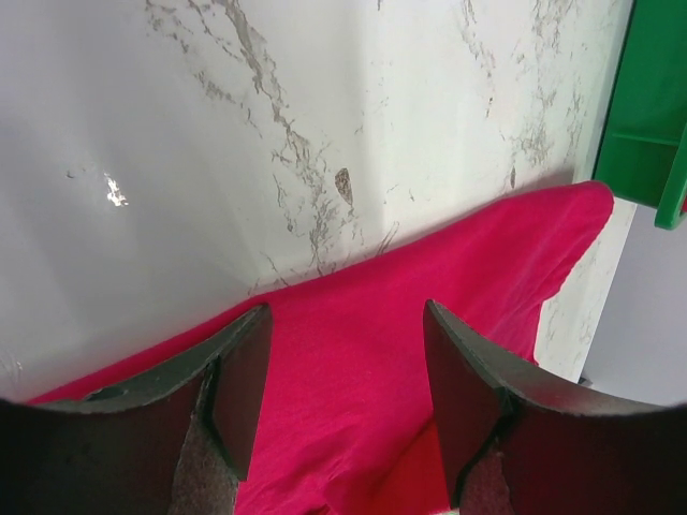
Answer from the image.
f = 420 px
Camera-to-surface at x=457, y=473 range? Tell me briefly. -> That's 4.0 inches.
What's the range from the camera to the surface at x=174, y=24? Tell me briefly. -> That's 4.0 inches.
Camera-wise, the surface at x=295, y=415 or the surface at x=222, y=188, which is closer? Tell me briefly. -> The surface at x=222, y=188 is nearer the lens.
Depth of the surface at x=175, y=78 from the viewer? Tell me briefly. -> 4.2 inches, roughly.
What's the z-distance of the surface at x=251, y=224 from the camera? Tell me briefly. -> 5.4 inches.
